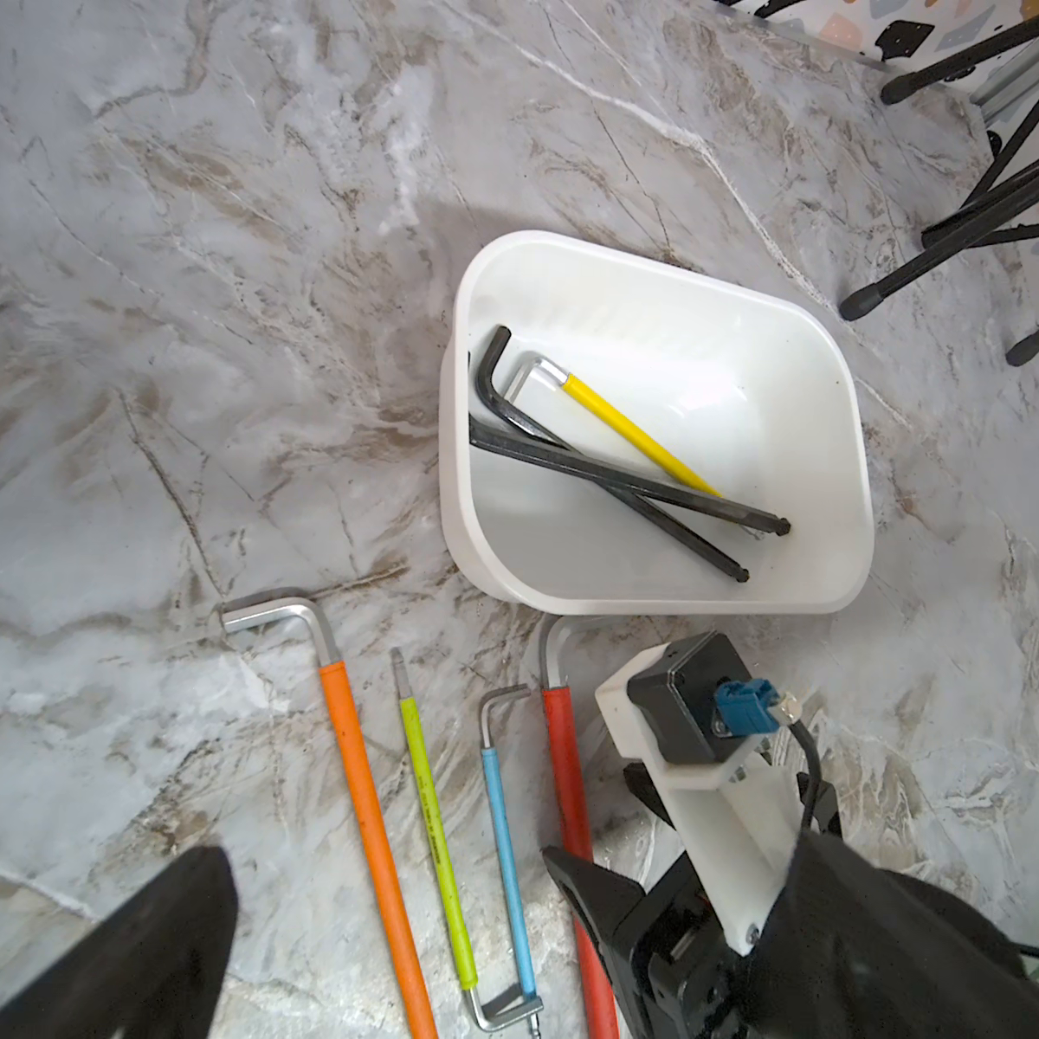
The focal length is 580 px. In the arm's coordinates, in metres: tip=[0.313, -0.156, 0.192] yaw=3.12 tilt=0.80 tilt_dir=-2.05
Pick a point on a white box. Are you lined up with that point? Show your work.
White box: at (852, 431)
Spot straight below the gripper: (346, 759)
Error right in the picture: about 0.256 m
Error up in the picture: about 0.157 m
Picture right, in the arm's axes = (cos(yaw), sin(yaw)) = (cos(3.12), sin(3.12)) = (-1.000, 0.022)
Picture up, in the arm's axes = (-sin(yaw), cos(yaw)) = (-0.022, -1.000)
Move = error right * picture right + error up * picture up = 0.256 * (-1.000, 0.022) + 0.157 * (-0.022, -1.000) = (-0.259, -0.151) m
Target = tip + move = (0.313, -0.156) + (-0.259, -0.151) = (0.054, -0.307) m
Length of the move = sqrt((-0.259)^2 + (-0.151)^2) = 0.300 m
Lined up (within 0.02 m)? 0.300 >= 0.02, so no
